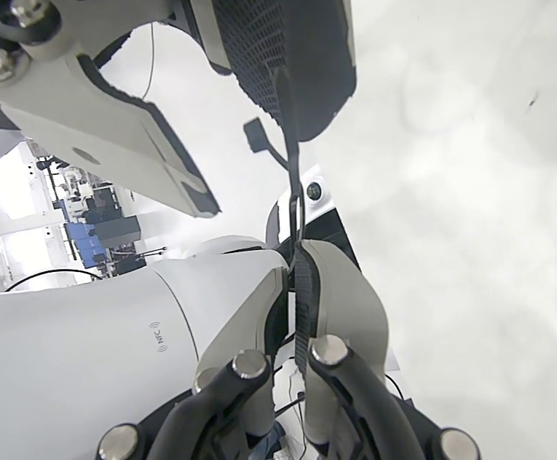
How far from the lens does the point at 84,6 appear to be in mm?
96

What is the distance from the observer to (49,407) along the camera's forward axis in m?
0.344

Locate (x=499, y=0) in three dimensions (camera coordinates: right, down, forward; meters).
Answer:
(0.120, -0.124, 0.192)

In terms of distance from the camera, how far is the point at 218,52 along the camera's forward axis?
4.23 inches

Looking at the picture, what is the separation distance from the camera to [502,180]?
0.209 meters

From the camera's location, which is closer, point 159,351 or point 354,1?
point 354,1

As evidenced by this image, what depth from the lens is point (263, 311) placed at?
0.335 feet

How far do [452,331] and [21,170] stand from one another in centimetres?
522.0

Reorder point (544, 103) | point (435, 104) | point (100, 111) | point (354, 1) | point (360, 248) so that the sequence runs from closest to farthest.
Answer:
1. point (100, 111)
2. point (544, 103)
3. point (435, 104)
4. point (354, 1)
5. point (360, 248)

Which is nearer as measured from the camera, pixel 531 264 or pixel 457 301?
pixel 531 264

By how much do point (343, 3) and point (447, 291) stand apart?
9.27 inches

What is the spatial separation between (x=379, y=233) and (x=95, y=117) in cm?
26.8

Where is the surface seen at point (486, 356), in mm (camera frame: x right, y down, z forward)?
(152, 90, 239)

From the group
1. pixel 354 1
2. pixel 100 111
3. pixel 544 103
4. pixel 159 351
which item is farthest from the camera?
pixel 159 351

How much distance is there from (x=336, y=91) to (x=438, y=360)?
0.265m

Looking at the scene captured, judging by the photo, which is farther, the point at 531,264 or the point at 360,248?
the point at 360,248

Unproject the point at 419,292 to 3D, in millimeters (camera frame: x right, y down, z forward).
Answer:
(119, 51, 281)

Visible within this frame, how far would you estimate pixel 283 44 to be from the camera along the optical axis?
8.2cm

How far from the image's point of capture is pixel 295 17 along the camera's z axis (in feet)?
0.250

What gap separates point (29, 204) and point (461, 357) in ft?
16.927

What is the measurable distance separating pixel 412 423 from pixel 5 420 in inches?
16.11

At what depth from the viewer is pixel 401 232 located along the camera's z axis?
285mm

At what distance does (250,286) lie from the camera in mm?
521
